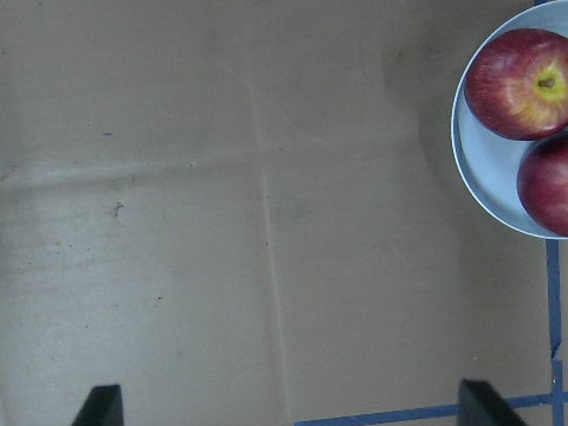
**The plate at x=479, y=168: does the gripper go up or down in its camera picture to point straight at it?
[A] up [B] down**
A

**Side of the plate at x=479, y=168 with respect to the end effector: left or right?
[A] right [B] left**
A

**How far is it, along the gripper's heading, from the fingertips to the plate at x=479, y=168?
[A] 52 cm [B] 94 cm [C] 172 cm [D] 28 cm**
D

